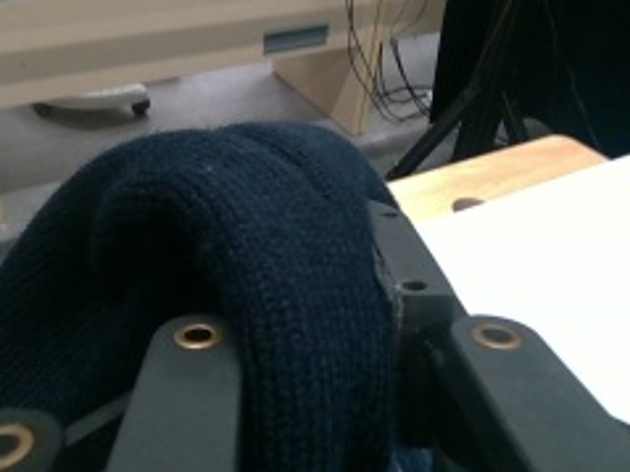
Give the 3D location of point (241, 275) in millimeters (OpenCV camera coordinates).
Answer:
(-10, 5, 75)

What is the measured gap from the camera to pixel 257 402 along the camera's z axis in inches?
2.72

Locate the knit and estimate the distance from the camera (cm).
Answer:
(251, 254), 7.6 cm

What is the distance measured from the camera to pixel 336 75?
77.07 inches

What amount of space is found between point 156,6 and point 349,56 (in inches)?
27.15

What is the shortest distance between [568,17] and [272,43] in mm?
807

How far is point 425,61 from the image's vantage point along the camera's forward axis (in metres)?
2.05

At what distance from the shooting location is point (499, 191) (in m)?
0.71

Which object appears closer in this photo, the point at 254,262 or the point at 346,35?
the point at 254,262

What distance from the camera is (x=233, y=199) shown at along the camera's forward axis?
0.267 ft

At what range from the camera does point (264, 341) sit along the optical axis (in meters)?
0.07

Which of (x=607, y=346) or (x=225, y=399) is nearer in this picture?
(x=225, y=399)

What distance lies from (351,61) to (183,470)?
6.191 ft

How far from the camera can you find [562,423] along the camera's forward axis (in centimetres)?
6.1

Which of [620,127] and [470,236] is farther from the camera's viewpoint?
[620,127]

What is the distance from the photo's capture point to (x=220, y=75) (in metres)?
2.27

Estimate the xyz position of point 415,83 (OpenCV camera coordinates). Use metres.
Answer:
(0.355, -0.551, 2.079)

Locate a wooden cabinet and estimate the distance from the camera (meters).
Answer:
(159, 17), 1.385 meters

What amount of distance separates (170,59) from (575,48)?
1.12m
